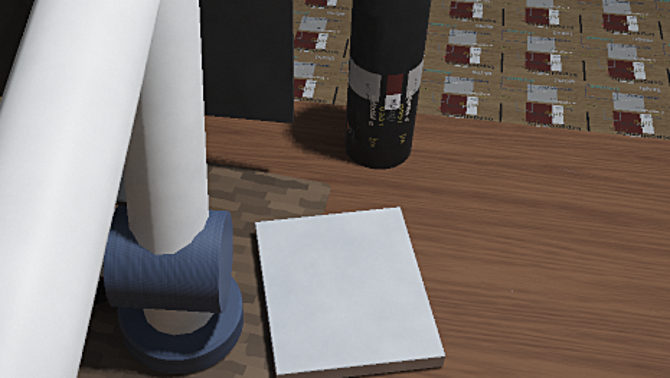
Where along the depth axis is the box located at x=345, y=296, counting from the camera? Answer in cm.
92.9 cm

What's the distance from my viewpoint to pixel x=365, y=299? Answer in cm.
92.8 cm

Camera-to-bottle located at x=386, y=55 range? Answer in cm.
96.5 cm

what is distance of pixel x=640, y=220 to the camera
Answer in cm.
105.2 cm

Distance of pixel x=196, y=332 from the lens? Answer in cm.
87.3 cm

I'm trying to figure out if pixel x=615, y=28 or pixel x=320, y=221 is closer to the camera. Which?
pixel x=320, y=221

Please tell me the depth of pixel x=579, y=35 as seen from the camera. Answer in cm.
237.8 cm

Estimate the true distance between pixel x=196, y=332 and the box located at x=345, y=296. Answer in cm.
16.9 cm

